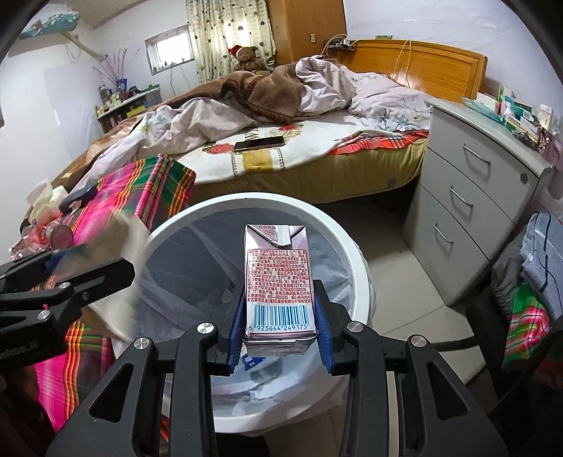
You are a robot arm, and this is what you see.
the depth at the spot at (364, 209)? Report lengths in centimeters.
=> 94.6
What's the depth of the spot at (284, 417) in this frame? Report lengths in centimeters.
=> 9.5
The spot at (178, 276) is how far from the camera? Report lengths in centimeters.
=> 25.6
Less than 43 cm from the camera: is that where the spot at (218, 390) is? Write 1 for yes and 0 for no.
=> 1
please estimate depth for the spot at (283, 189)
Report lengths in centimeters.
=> 59.8
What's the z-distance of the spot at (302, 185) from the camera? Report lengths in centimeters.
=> 59.8
